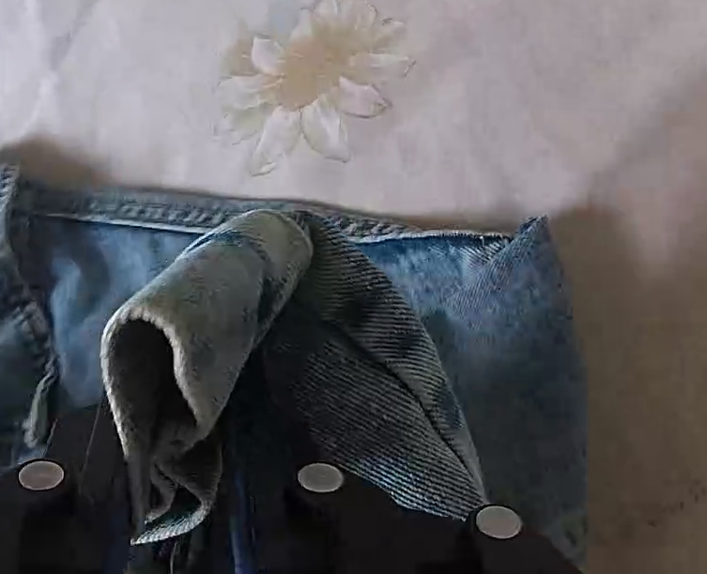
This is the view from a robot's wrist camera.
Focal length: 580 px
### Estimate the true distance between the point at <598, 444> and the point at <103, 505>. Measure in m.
Around 0.159 m.

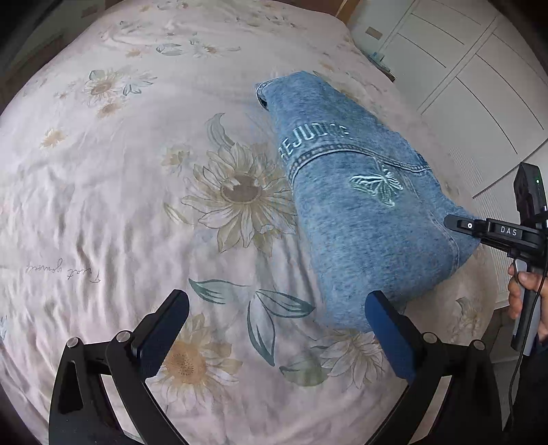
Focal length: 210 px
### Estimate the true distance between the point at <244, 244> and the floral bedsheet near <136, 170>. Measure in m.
Around 0.161 m.

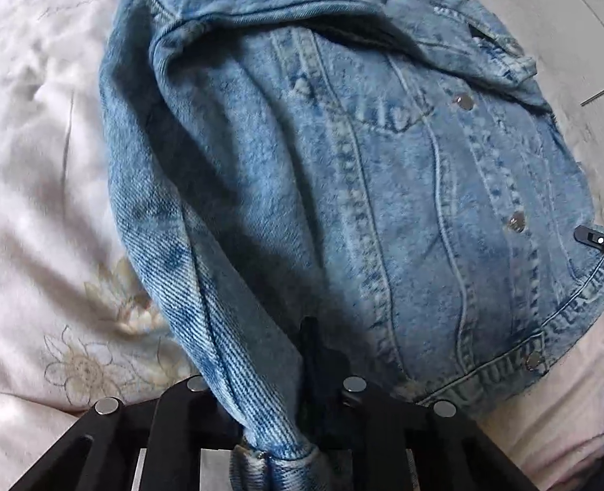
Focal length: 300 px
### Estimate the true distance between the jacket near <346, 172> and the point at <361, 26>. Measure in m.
Around 0.119 m.

